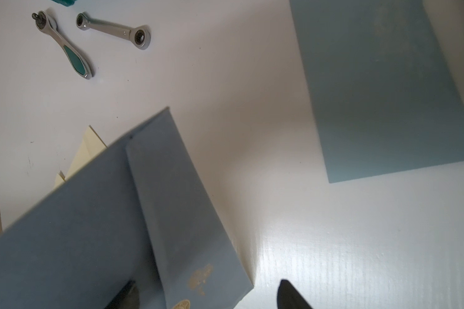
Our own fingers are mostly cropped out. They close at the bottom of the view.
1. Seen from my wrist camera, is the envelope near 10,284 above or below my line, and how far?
Up: 3.2 cm.
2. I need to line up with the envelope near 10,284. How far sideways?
Left: 5.9 cm.
